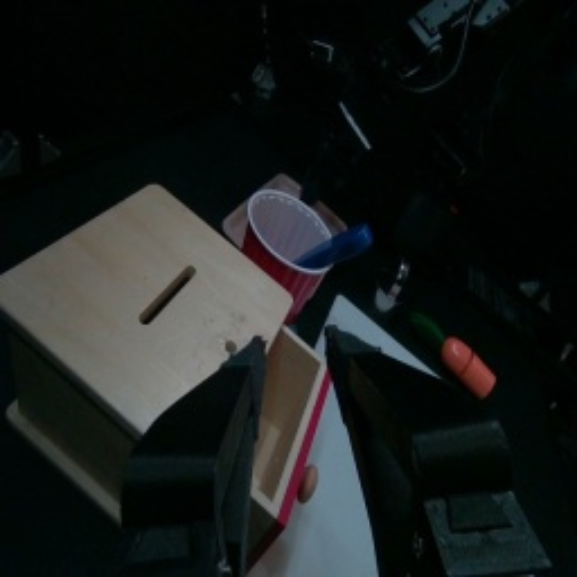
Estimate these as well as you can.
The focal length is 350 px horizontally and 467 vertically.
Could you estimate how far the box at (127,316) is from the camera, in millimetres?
217
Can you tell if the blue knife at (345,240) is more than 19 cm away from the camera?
Yes
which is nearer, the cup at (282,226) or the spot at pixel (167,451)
spot at pixel (167,451)
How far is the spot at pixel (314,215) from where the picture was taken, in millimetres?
388
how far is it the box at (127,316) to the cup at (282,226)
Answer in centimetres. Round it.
22
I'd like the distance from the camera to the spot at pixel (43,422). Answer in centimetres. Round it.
24
